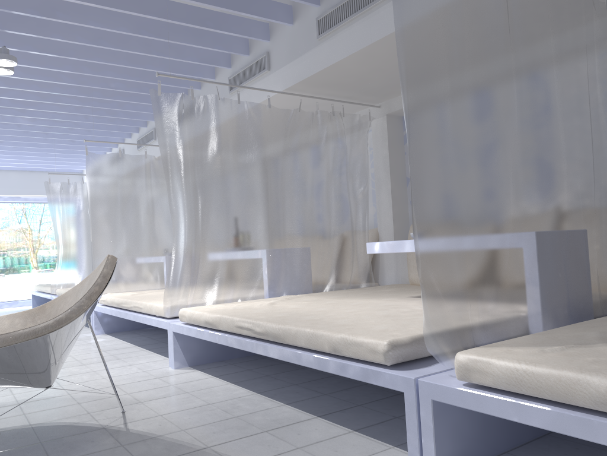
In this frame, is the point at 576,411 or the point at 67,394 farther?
the point at 67,394

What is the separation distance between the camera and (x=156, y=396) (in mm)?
2782

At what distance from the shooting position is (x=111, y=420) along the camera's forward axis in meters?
2.41

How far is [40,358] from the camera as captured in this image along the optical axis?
2062mm

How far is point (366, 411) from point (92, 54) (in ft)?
12.5

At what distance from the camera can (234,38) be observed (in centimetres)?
453

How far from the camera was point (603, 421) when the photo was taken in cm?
120

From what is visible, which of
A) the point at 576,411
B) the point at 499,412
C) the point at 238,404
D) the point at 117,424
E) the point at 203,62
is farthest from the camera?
the point at 203,62

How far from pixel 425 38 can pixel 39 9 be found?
3072 mm

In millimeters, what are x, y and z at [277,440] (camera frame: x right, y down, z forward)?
(-102, 819, 2026)

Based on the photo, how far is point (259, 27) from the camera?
427 centimetres

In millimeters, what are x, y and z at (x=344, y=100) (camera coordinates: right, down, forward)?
(357, -1102, 4558)

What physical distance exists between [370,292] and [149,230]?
2939 mm

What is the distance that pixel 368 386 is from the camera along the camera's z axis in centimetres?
274

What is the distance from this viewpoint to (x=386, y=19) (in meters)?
3.20

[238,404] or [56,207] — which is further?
[56,207]

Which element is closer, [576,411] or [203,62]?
[576,411]

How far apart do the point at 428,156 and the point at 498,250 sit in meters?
0.45

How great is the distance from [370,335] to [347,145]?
9.25 ft

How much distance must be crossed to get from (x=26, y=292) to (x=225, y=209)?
906cm

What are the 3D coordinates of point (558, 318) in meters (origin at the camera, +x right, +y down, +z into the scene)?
(1.01, 0.36, 2.08)

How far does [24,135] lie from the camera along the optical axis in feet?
23.1

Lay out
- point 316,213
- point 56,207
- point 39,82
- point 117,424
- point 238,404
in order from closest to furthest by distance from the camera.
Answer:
1. point 117,424
2. point 238,404
3. point 316,213
4. point 39,82
5. point 56,207
